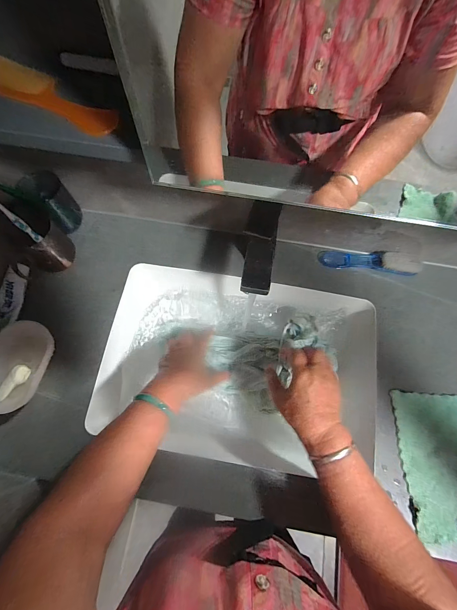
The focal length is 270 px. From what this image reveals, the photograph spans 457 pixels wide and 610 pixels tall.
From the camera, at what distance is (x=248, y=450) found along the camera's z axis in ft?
1.550

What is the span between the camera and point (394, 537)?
302 millimetres

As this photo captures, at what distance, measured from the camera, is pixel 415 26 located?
442 mm

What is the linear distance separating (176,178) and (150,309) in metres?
0.313

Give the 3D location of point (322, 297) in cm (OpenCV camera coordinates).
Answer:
(20.0, -1.4, 58.6)

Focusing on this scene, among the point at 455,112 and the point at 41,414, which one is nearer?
the point at 41,414

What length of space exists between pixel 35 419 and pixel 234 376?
36.6 centimetres

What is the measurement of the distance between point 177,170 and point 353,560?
0.767m

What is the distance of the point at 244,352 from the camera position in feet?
1.866

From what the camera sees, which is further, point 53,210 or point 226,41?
point 53,210

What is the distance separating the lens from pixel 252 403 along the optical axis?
56.3cm

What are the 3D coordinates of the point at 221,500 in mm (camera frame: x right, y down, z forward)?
(-11, 303, 408)

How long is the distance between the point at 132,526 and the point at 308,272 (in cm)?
119.8

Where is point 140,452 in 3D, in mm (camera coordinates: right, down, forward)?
(-119, 201, 358)

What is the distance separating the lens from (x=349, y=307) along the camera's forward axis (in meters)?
0.572

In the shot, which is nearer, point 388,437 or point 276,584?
point 276,584

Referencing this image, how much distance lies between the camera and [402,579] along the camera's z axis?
0.924 ft

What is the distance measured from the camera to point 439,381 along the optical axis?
0.495 meters

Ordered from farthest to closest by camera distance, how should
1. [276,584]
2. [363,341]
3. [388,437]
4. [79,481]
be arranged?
1. [363,341]
2. [388,437]
3. [79,481]
4. [276,584]

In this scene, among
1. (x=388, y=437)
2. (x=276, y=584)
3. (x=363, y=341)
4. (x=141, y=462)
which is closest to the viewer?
(x=276, y=584)

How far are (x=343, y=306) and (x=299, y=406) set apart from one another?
27.1 cm

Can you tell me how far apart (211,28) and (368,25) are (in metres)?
0.244

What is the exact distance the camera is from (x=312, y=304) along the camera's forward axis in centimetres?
59.6
